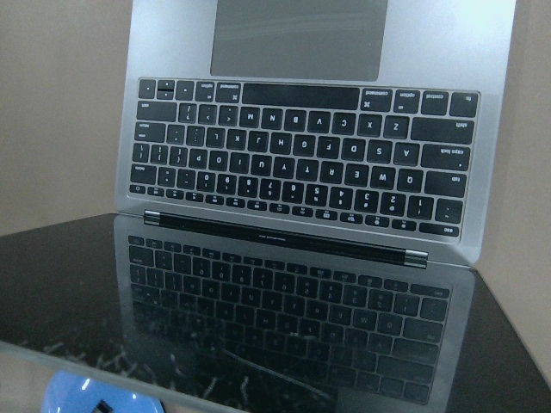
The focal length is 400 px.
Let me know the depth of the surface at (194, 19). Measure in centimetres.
Relative to the camera, the surface at (194, 19) sits at a depth of 33.6cm.
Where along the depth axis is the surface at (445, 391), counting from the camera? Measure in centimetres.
The camera is separated from the surface at (445, 391) by 14.6cm.
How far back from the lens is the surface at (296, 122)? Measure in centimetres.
From the lens, the surface at (296, 122) is about 31.1cm away.
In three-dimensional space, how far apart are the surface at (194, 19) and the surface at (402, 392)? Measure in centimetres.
Between the surface at (194, 19) and the surface at (402, 392), the distance is 31.7cm.
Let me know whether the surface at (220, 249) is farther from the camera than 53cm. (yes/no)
no
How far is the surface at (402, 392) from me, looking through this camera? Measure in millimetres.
The z-distance from the camera to the surface at (402, 392) is 144mm.
